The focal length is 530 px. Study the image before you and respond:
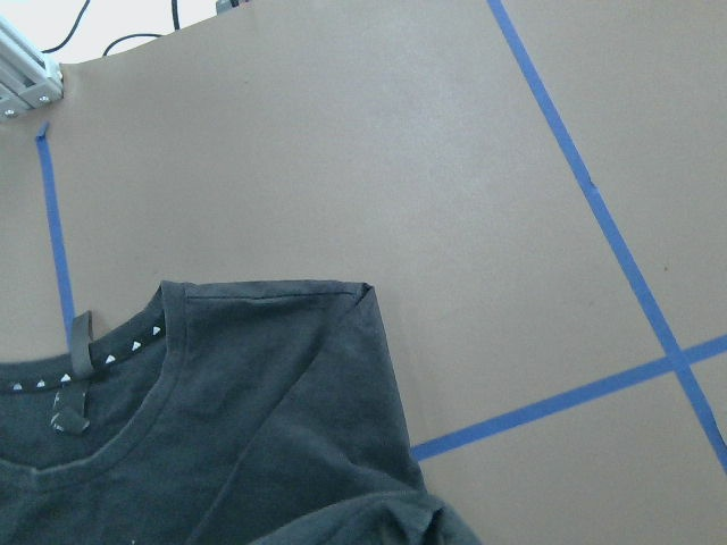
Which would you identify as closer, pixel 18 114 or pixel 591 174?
pixel 591 174

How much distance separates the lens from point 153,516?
0.350 meters

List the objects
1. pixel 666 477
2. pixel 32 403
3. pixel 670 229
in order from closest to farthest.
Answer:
pixel 666 477, pixel 670 229, pixel 32 403

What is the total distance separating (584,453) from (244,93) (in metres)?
0.373

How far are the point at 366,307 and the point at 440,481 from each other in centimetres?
12.4

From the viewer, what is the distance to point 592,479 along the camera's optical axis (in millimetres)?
323

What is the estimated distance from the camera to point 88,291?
40.9 cm

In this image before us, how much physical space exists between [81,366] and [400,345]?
231 millimetres

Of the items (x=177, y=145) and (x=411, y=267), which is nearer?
(x=411, y=267)

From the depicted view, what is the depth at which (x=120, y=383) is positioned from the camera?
37.9cm

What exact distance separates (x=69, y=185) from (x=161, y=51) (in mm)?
143

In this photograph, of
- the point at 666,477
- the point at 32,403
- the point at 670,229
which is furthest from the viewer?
the point at 32,403

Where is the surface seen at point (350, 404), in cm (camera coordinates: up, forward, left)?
(-9.0, 35.3, 1.0)

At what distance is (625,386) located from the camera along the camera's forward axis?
33.6 centimetres

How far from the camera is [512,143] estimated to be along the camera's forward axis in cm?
39.5

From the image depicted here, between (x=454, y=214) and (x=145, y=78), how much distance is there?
29.7cm

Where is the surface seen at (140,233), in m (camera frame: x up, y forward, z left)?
(0.030, 0.417, 0.179)

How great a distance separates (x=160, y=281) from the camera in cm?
40.4

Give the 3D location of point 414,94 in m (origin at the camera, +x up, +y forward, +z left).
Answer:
(0.140, 0.419, -0.039)

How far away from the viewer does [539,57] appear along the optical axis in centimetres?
41.2

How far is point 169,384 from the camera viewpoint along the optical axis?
374 mm

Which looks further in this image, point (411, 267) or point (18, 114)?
point (18, 114)

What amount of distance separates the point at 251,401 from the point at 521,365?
18.5 cm
